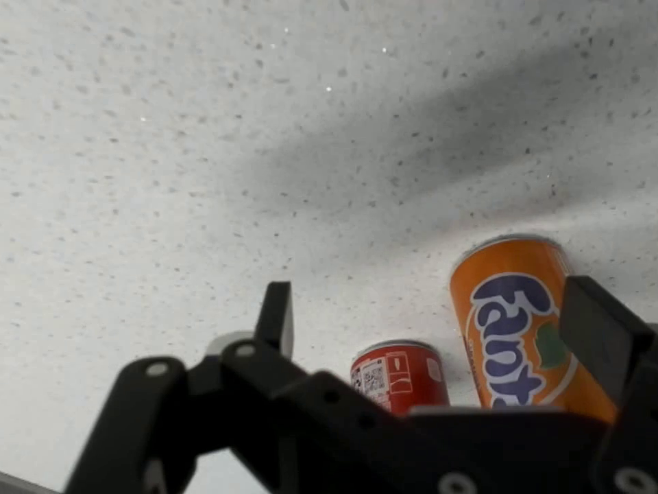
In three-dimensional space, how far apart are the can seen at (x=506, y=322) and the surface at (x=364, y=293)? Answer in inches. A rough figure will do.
3 inches
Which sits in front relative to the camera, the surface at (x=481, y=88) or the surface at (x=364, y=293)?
The surface at (x=481, y=88)
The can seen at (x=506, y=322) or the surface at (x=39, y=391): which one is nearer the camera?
The can seen at (x=506, y=322)
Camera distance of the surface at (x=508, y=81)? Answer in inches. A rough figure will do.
7 inches
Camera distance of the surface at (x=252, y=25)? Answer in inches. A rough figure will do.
6 inches
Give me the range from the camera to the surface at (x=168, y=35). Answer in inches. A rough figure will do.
6 inches
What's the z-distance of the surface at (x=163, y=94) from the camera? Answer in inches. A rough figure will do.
7 inches
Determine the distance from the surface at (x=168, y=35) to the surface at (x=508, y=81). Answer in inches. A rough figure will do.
4 inches
